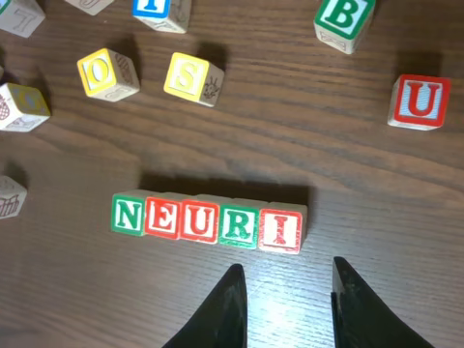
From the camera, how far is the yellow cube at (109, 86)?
24.1 centimetres.
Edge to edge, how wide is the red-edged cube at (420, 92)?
3.3 centimetres.
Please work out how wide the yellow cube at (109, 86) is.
4.1 centimetres.
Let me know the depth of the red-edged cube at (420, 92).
19.5 centimetres.
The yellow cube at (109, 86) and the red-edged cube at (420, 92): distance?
22.5 centimetres.
